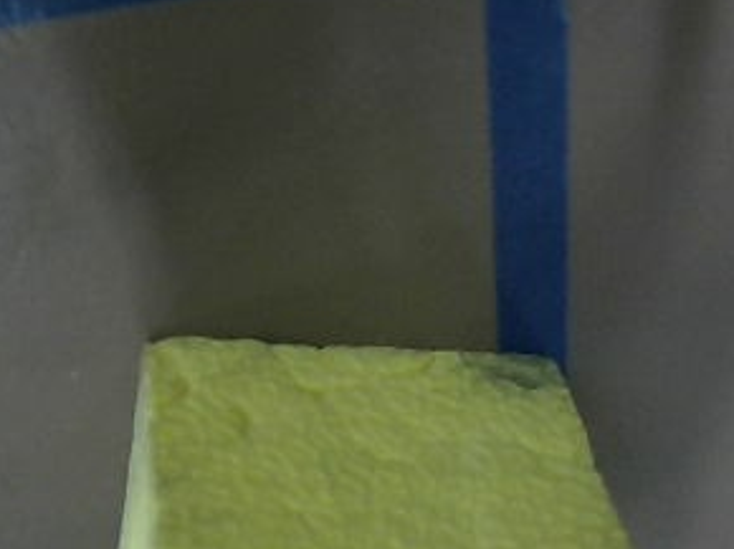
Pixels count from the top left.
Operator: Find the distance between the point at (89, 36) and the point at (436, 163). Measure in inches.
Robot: Roughly 2 in
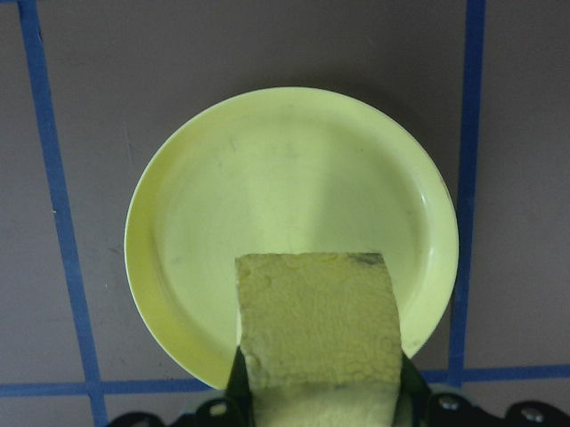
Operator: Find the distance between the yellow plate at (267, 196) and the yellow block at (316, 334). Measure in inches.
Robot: Roughly 5 in
